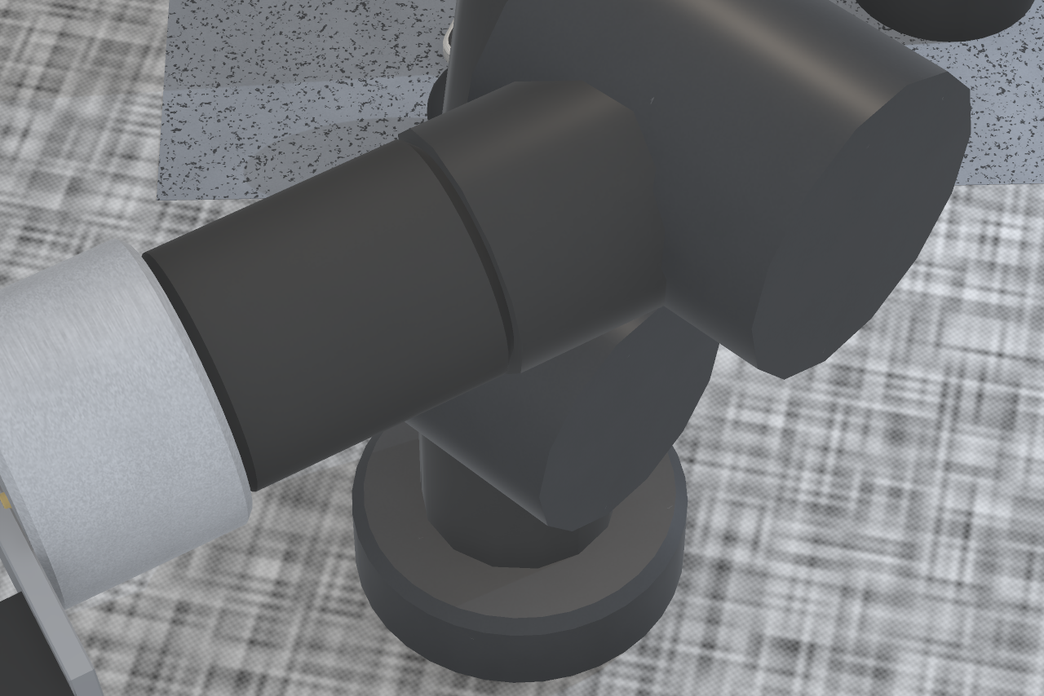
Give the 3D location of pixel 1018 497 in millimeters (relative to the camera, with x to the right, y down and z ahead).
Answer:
(168, 51, 1031)

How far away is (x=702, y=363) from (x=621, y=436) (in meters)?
0.038

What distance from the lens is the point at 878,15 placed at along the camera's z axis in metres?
1.173

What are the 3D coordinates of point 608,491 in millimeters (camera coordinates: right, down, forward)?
(26, 44, 928)

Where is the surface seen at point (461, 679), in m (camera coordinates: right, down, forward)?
(-0.020, 0.107, 0.985)

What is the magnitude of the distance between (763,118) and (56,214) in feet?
1.574

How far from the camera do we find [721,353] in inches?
42.16

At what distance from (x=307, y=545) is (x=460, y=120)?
339mm

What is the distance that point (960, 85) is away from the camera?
0.713m

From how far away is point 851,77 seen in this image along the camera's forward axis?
0.690 metres

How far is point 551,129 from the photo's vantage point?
2.290 feet

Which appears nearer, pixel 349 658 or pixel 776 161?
pixel 776 161

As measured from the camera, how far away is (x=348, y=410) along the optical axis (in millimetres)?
689

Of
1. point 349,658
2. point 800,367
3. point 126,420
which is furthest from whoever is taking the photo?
point 349,658

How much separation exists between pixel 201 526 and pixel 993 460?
42.7 centimetres

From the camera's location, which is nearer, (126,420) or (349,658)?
(126,420)

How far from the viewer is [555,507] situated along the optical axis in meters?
0.904

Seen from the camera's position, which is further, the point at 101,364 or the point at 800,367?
the point at 800,367

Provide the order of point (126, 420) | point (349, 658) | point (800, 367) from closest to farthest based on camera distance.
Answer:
point (126, 420) < point (800, 367) < point (349, 658)

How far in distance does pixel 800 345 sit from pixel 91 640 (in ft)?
1.158

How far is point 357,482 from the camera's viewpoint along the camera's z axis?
994 mm

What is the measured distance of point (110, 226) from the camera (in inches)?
43.61

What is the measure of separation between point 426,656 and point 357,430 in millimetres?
298
